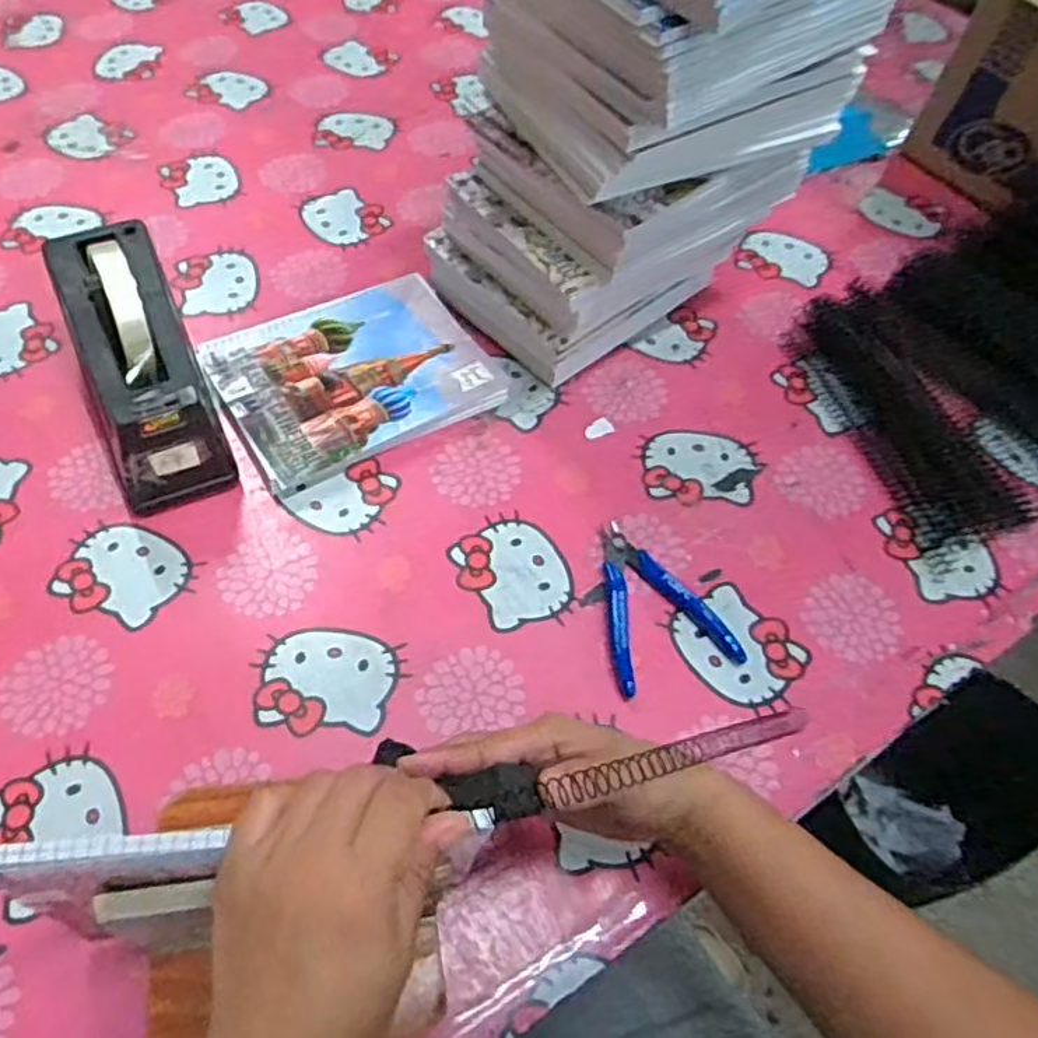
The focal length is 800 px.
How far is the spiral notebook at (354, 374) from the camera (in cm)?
63.0
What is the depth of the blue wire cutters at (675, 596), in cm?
53.6
